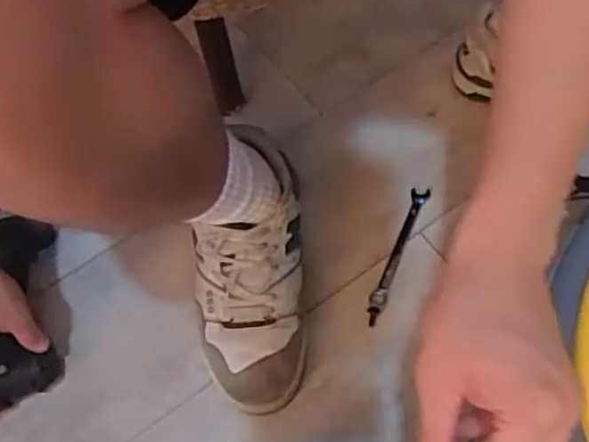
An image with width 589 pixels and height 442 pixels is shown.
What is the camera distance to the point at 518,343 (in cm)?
33.4

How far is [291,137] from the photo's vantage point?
0.81m

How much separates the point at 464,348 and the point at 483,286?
0.03 meters

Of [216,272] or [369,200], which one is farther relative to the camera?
[369,200]

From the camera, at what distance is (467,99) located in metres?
0.80

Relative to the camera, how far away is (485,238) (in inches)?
14.08

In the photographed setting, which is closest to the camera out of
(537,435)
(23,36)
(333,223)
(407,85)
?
(23,36)

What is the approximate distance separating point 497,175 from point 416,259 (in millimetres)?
377

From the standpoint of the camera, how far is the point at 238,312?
66.5 cm

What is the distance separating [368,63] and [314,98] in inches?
3.57

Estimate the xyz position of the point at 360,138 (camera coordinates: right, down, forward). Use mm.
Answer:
(80, -99, 813)

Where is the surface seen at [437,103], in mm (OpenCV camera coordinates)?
(175, -143, 814)

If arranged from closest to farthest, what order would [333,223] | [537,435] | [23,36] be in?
[23,36], [537,435], [333,223]

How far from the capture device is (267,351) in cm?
65.3

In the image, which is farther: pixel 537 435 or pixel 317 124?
pixel 317 124

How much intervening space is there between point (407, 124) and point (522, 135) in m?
0.46

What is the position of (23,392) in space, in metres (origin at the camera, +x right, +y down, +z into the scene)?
(-0.268, 0.171, 0.718)

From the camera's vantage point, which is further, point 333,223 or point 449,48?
point 449,48

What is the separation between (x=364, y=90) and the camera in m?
0.84

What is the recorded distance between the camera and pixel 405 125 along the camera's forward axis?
2.667 ft

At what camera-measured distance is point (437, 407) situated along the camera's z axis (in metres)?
0.35

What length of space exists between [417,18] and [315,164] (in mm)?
264

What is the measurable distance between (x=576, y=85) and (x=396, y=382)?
0.41m
